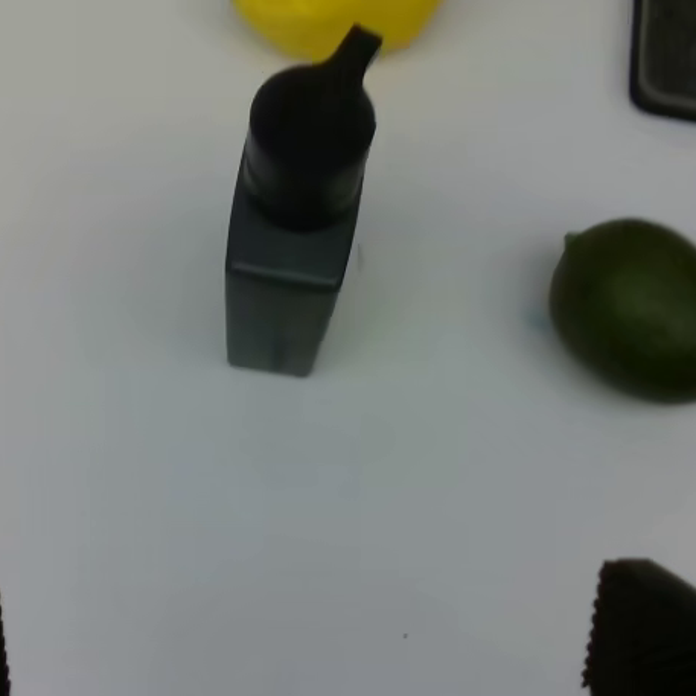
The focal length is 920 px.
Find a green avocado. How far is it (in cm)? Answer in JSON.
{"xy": [648, 311], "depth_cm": 31.5}
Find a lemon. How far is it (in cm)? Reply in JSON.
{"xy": [305, 29], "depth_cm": 37.6}
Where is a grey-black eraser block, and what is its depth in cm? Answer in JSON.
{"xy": [692, 44], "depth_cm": 39.6}
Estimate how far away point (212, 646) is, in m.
0.329
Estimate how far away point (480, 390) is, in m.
0.361
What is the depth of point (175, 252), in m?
0.371
